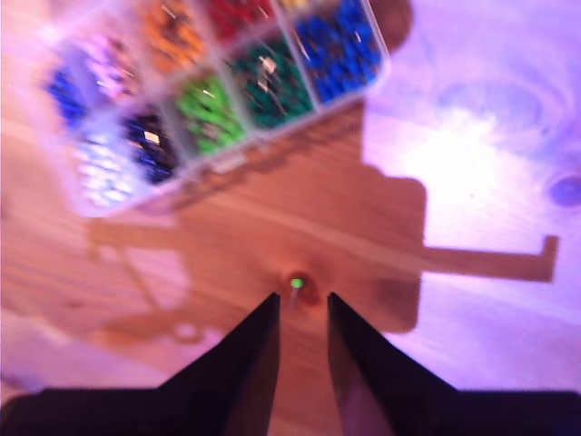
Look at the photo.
Prompt: Would you say the spot at (336, 360) or the spot at (58, 201) is farther from the camera?
Response: the spot at (58, 201)

Prompt: Less than 7 cm from the camera: is that where the spot at (360, 225) is?
Response: no

Prompt: I need to know if the spot at (291, 88) is closer than 18 cm to the camera.
Response: yes

Prompt: Can you tell how far the spot at (246, 85) is from the camera?
Response: 14.4 cm

Prompt: In this picture, how far from the camera is the spot at (362, 113)?
Response: 14.8 cm

